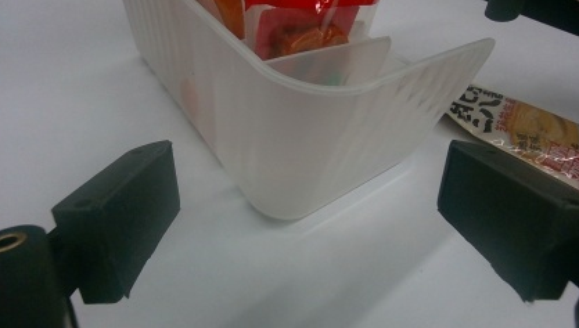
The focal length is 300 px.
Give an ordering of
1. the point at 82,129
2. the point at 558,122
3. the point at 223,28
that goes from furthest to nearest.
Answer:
the point at 558,122, the point at 82,129, the point at 223,28

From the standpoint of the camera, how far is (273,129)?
109 millimetres

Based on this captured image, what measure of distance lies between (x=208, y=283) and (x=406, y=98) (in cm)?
11.8

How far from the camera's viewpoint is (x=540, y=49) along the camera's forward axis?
0.417 metres

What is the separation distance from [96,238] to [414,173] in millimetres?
192

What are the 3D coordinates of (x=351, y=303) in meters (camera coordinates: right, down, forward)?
(0.029, 0.065, 0.139)

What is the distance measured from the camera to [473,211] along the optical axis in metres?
0.076

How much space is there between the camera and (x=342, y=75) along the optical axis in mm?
195

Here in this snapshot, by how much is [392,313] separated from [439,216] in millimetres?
73

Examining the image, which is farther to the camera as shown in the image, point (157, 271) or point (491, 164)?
point (157, 271)

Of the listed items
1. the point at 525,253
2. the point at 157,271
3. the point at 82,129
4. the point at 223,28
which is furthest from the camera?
the point at 82,129

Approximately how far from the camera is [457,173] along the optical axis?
79mm

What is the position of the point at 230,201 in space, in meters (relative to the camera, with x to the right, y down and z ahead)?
(-0.033, 0.021, 0.169)

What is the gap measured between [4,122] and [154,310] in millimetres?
161

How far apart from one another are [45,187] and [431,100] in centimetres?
20.4

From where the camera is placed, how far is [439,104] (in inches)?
6.28

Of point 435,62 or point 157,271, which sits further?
point 157,271

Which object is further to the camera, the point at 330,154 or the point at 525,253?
the point at 330,154

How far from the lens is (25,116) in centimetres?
19.1

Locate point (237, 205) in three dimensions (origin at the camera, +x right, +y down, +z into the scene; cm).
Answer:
(-2.9, 2.3, 16.8)

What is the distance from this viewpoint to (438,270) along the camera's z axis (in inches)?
6.19

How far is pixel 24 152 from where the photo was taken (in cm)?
17.2

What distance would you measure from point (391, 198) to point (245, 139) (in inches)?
4.14
